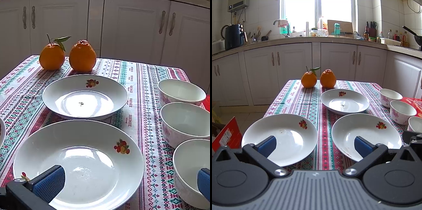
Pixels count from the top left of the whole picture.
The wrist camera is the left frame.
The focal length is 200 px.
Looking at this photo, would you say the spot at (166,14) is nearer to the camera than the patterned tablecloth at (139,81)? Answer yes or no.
no
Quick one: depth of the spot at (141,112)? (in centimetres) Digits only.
43.7
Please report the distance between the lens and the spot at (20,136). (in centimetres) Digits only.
35.3
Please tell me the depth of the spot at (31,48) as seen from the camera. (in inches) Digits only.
49.0
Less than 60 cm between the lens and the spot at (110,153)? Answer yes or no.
yes
